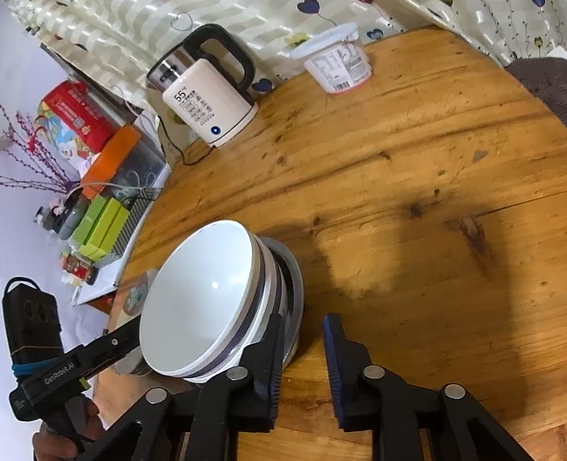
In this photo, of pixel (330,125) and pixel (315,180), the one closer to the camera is pixel (315,180).
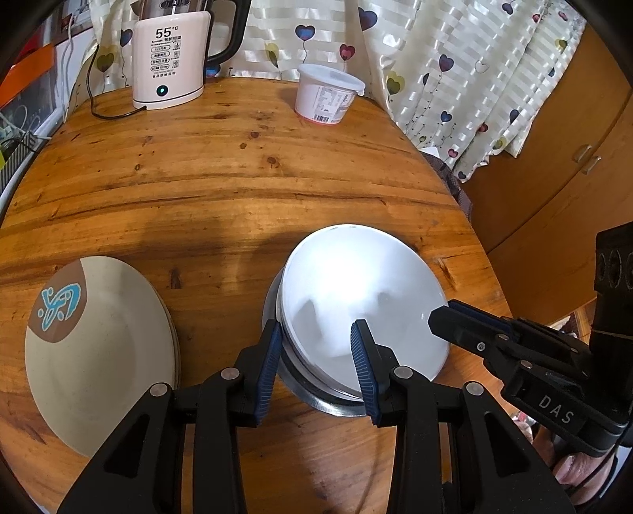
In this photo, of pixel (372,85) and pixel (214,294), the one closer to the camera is pixel (214,294).
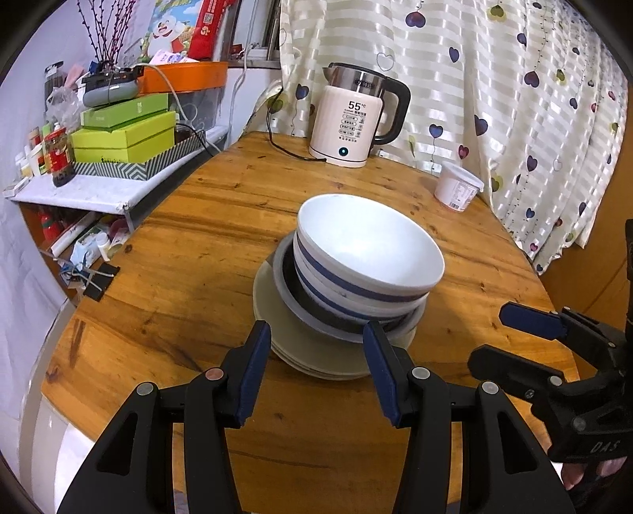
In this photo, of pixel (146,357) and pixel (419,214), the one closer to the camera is pixel (146,357).
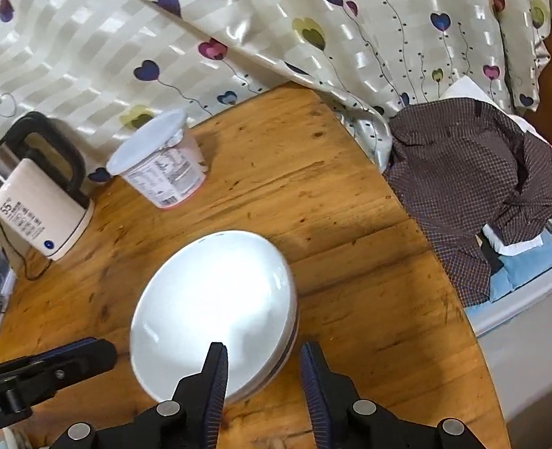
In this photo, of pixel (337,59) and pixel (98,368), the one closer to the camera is pixel (98,368).
